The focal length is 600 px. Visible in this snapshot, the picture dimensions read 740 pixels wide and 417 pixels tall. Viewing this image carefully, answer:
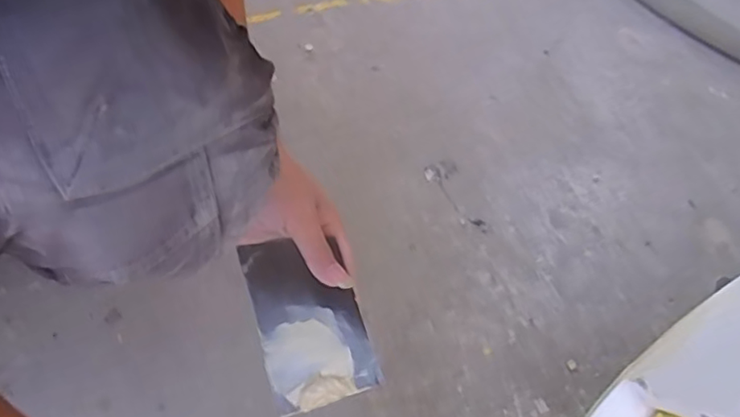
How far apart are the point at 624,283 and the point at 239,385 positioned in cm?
39.0

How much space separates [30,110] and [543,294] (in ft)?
1.690

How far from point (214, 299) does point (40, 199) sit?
14.30 inches

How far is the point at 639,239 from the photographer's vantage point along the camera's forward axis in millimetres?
656

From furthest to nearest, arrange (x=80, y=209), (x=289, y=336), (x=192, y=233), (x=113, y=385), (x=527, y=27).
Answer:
(x=527, y=27), (x=113, y=385), (x=289, y=336), (x=192, y=233), (x=80, y=209)

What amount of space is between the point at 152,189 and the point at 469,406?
0.417 metres

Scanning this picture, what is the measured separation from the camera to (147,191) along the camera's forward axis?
231 millimetres

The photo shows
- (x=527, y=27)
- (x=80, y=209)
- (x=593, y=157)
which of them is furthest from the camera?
(x=527, y=27)

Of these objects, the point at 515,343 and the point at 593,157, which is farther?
the point at 593,157

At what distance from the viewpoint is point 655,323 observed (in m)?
0.615

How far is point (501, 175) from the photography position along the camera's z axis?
2.210ft

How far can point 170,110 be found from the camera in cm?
23.1

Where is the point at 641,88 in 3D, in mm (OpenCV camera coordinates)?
(316, -142, 755)

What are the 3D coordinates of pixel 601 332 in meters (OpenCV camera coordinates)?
(0.215, 0.118, 0.601)

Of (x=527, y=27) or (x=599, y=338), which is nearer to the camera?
(x=599, y=338)

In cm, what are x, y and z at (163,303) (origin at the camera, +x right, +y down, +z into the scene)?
(-20.0, 9.2, 55.9)

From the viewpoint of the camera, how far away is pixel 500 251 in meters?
0.633

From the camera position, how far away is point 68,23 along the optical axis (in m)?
0.229

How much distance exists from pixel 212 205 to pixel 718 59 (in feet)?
2.374

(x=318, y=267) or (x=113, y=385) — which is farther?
(x=113, y=385)

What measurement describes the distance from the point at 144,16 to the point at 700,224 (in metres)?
0.625

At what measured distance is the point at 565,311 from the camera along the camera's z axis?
2.001ft

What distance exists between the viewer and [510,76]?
0.748 meters
